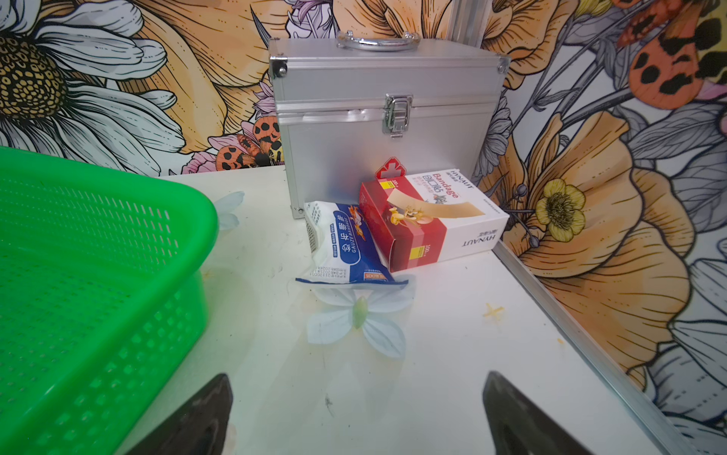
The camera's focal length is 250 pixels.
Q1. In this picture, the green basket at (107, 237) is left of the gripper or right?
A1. left

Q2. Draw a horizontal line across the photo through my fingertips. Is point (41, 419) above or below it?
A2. below

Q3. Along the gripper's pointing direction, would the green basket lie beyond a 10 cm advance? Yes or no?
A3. yes

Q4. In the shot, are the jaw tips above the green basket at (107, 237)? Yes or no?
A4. no

